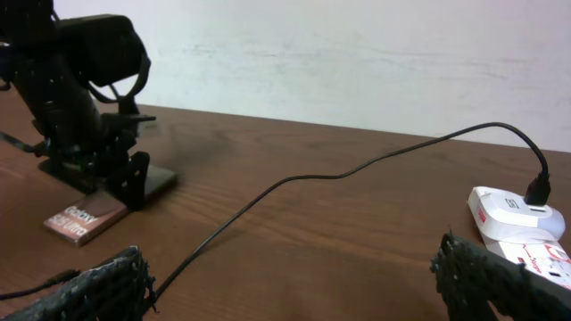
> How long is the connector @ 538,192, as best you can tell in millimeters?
34mm
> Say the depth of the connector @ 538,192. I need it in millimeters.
289mm
